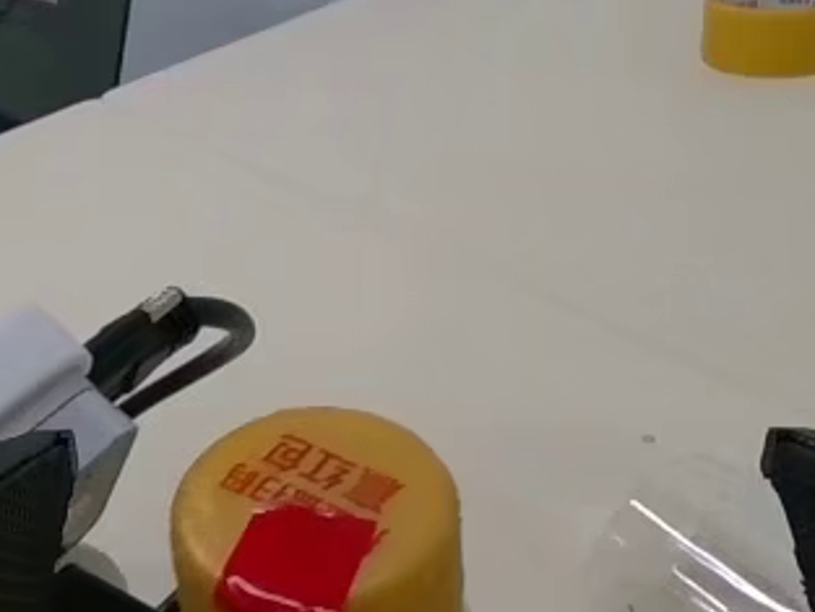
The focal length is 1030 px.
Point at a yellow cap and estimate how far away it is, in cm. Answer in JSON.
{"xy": [318, 514], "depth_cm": 9.3}
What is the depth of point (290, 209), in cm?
52.2
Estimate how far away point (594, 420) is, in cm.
36.0
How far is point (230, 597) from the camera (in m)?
0.089
